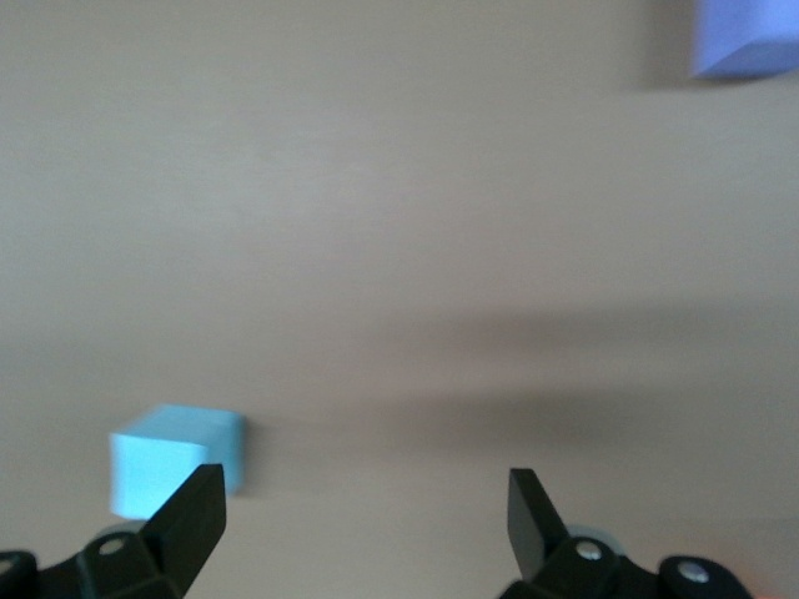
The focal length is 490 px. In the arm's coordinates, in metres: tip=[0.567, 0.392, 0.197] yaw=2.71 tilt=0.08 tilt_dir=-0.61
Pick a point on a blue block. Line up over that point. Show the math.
Blue block: pixel (176, 461)
Spot straight below the gripper: (406, 353)
Offset right in the image ≈ -0.150 m
Offset up in the image ≈ -0.059 m
Image right, in the arm's axes = (cos(yaw), sin(yaw)) = (cos(2.71), sin(2.71)) = (-0.908, 0.418)
Image up, in the arm's axes = (-sin(yaw), cos(yaw)) = (-0.418, -0.908)
Move = offset right × image right + offset up × image up = -0.150 × (-0.908, 0.418) + (-0.059) × (-0.418, -0.908) = (0.161, -0.009) m
Target = tip + move = (0.567, 0.392) + (0.161, -0.009) = (0.728, 0.383) m
Distance to move = √(0.161² + (-0.009)²) = 0.161 m
Already lined up (within 0.02 m)? 0.161 ≥ 0.02, so no
